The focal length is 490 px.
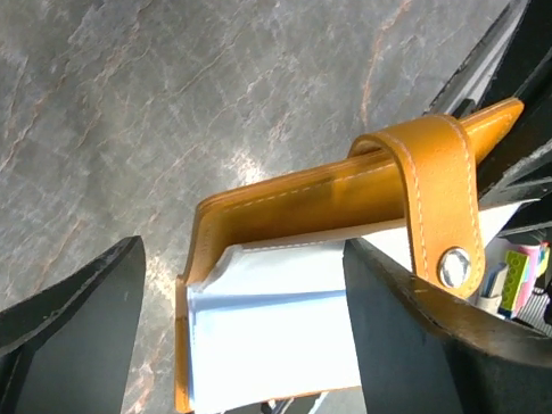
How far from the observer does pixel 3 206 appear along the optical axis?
21.4cm

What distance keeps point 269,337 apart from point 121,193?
0.12m

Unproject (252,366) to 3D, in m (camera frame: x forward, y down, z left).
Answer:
(0.187, 0.060, 0.009)

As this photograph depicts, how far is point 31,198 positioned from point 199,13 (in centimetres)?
13.2

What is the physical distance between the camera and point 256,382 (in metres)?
0.19

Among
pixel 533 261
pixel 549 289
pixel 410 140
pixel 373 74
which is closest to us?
pixel 410 140

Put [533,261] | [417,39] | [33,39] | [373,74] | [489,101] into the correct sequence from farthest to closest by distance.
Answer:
1. [533,261]
2. [417,39]
3. [373,74]
4. [33,39]
5. [489,101]

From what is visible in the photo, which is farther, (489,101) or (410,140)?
(489,101)

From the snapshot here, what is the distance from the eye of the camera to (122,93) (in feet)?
0.80

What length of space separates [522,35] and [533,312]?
4.07 metres

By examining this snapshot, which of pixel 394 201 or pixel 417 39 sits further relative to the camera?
pixel 417 39

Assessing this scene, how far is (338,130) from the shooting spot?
392 mm

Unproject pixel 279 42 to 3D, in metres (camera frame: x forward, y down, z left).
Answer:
(0.316, -0.107, -0.002)

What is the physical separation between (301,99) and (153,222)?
0.459 ft

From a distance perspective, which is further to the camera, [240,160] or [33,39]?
[240,160]

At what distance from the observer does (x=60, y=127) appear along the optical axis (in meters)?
0.22

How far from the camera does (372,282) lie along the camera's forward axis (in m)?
0.12

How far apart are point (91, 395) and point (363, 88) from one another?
350mm

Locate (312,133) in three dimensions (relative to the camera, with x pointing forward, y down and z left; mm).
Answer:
(368, -55, -26)

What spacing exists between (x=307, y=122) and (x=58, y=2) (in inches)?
7.73

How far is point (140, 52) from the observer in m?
0.24

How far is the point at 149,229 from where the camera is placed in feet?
0.92

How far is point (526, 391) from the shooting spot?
55mm
